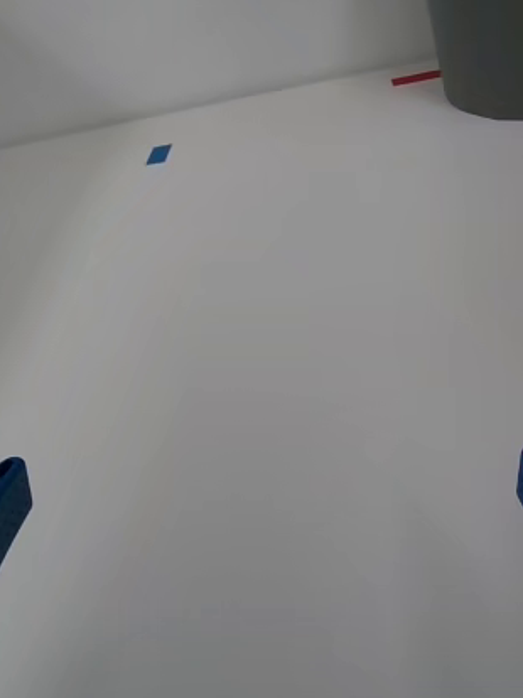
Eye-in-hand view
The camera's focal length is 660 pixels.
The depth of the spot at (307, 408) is thirty-one centimetres.
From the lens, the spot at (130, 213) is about fifty-two centimetres away.
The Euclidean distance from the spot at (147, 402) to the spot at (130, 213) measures twenty-two centimetres.
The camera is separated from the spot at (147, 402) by thirty-four centimetres.
